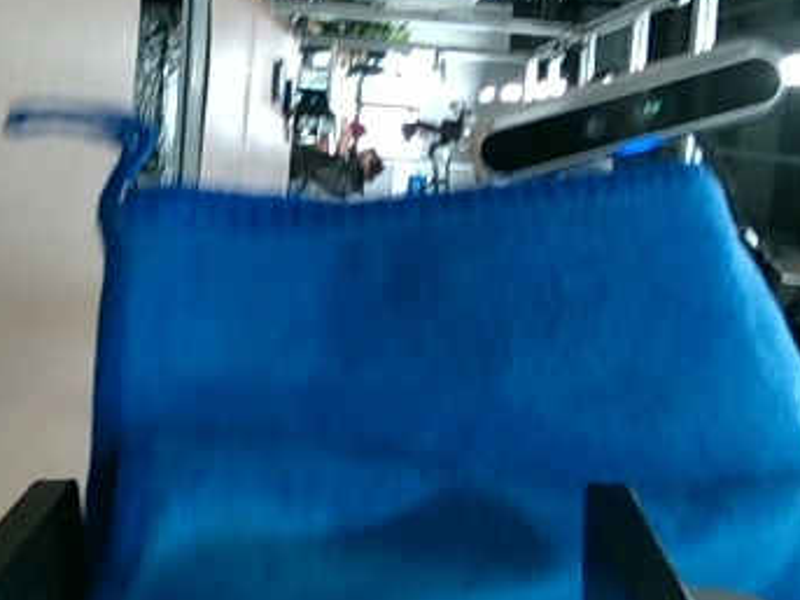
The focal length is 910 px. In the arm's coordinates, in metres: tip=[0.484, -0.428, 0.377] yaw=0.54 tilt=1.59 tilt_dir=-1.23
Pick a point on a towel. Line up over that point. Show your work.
Towel: pixel (430, 447)
Spot straight below the gripper: (333, 541)
Offset right in the picture: about 0.018 m
Offset up in the picture: about -0.005 m, after correcting for the viewing angle (in raw pixels, the point is above the landing spot)
Picture right, in the arm's axes = (cos(yaw), sin(yaw)) = (cos(0.54), sin(0.54)) = (0.858, 0.514)
Picture up, in the arm's axes = (-sin(yaw), cos(yaw)) = (-0.514, 0.858)
Move = offset right * picture right + offset up * picture up = 0.018 * (0.858, 0.514) + (-0.005) * (-0.514, 0.858) = (0.018, 0.005) m
New position = tip + move = (0.484, -0.428) + (0.018, 0.005) = (0.502, -0.423) m
Distance to move = sqrt(0.018^2 + 0.005^2) = 0.019 m
Already lined up (within 0.02 m)? 0.019 < 0.02, so yes
